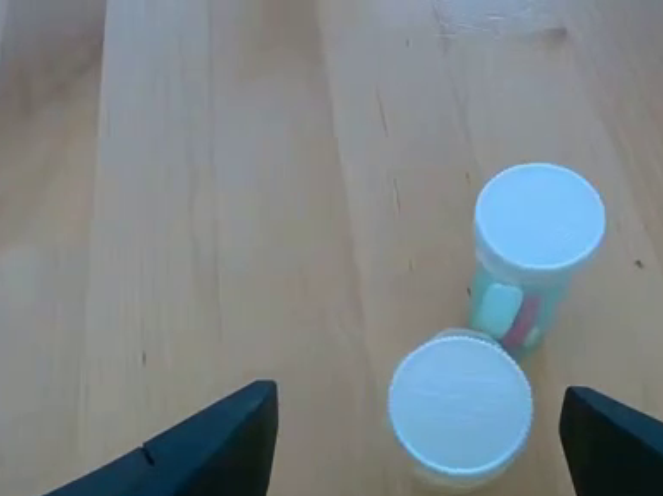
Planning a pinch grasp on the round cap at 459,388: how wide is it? Approximately 2.7 centimeters
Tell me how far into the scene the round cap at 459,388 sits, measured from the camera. Approximately 10.5 centimeters
